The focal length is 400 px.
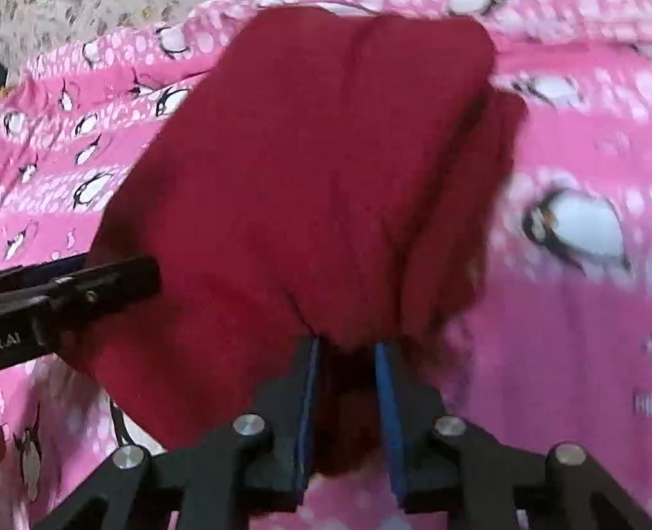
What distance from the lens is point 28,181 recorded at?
0.456 m

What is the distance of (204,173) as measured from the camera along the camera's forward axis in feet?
0.562

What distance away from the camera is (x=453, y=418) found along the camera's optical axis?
0.078 meters

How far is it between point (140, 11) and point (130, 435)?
0.507m

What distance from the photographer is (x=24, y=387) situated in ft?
0.664

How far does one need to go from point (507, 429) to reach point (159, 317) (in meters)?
0.141

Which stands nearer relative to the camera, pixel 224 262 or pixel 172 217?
pixel 224 262

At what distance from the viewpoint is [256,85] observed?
0.175 m

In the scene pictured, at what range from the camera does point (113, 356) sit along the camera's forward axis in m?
0.145

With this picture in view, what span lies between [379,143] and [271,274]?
62 millimetres

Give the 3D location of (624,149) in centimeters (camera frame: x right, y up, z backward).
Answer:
(16.4, 6.2, -16.5)

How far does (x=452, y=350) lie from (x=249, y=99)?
14.2 centimetres

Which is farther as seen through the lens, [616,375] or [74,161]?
[74,161]

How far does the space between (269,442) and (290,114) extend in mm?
132

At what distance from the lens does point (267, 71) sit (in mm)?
176

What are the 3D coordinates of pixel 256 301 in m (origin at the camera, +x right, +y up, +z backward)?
(-0.025, -0.013, -0.142)

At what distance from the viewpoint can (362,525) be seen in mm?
113

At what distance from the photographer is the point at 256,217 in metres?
0.150

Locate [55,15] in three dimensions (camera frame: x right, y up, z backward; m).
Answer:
(-0.504, 0.446, -0.486)

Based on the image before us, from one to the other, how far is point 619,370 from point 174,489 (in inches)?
5.47

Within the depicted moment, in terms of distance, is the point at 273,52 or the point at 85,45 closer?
the point at 273,52

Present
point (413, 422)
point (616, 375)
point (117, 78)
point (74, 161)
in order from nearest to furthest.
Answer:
point (413, 422) → point (616, 375) → point (74, 161) → point (117, 78)

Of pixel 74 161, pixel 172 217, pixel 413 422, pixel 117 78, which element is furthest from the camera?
pixel 117 78
